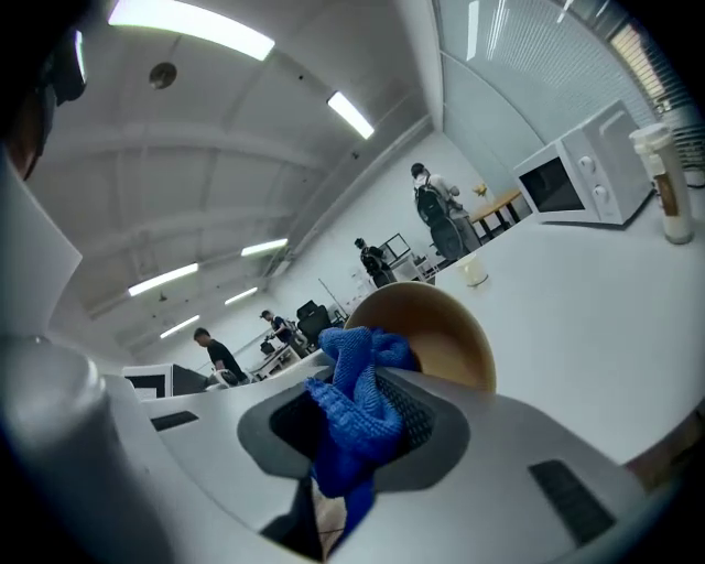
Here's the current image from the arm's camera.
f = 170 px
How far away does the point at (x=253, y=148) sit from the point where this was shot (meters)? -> 1.98 m
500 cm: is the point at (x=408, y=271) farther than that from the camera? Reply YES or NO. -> NO
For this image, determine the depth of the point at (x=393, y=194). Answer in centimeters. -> 348 cm
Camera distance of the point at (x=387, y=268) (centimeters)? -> 300 cm
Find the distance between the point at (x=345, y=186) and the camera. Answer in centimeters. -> 351 cm
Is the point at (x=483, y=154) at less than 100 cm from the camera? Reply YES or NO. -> NO
